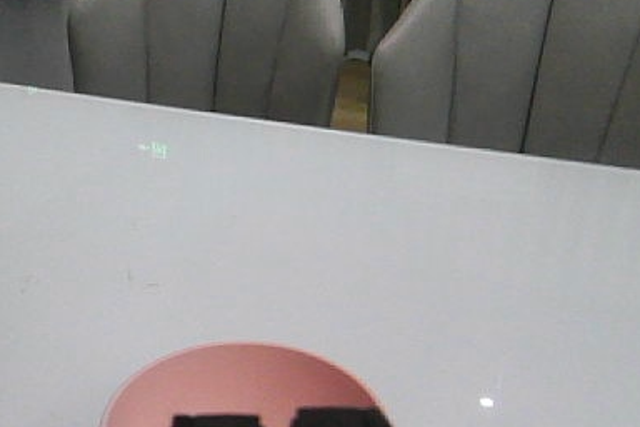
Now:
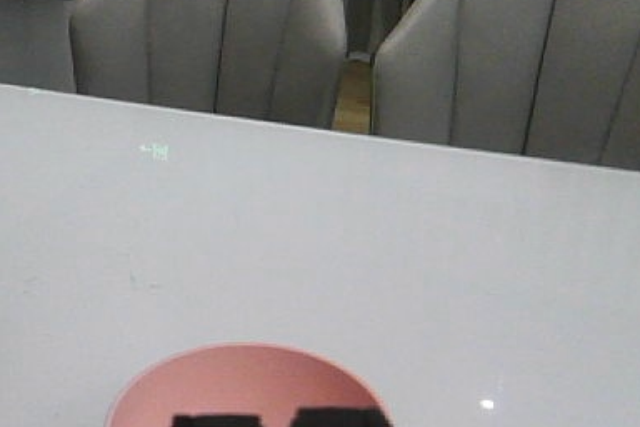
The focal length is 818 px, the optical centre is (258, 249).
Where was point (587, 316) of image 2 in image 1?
[586, 314]
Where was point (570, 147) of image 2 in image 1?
[569, 145]
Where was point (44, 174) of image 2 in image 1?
[41, 173]
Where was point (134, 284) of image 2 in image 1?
[131, 283]
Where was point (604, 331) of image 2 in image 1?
[603, 329]
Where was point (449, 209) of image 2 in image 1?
[447, 207]
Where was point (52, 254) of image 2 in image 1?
[49, 253]
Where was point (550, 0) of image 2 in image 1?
out of view
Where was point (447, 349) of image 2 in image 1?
[445, 347]
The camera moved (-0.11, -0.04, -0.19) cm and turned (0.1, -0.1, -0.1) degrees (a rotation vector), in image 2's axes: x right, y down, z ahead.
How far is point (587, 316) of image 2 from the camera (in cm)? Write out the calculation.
Match in image 1: (586, 314)
Lens distortion: small
Corrected for the turn = (586, 314) rotated by (-0.1, 0.1, 0.1) degrees = (588, 316)
Disparity in x = 588 - 587 = 1 px, too small to triangulate
Depth by eye ≈ 59.1 cm
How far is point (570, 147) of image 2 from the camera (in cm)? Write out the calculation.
Match in image 1: (569, 145)
Lens distortion: small
Corrected for the turn = (569, 145) rotated by (-0.1, 0.1, 0.1) degrees = (571, 147)
Disparity in x = 571 - 570 = 1 px, too small to triangulate
Depth by eye ≈ 124.5 cm
